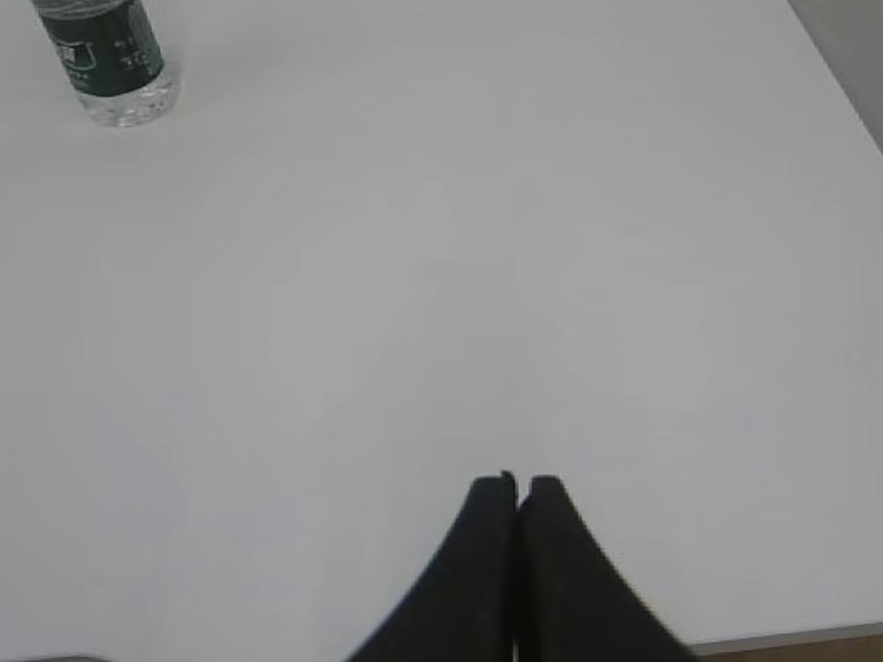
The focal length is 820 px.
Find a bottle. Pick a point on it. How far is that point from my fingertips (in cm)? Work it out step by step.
Where the fingertips would meet: at (510, 506), depth ≈ 12.1 cm
Bottle: at (99, 44), depth ≈ 50.2 cm
Forward = object depth − fingertip depth = 50.2 − 12.1 = 38.1 cm
Right of the fingertips ≈ -25.3 cm
Down from the fingertips ≈ -20.1 cm
Distance = √(forward² + right² + down²) = √(38.1² + (-25.3)² + (-20.1)²) = 50.0 cm
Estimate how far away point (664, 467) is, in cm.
38.5
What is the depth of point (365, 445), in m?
0.392
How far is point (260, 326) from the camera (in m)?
0.439
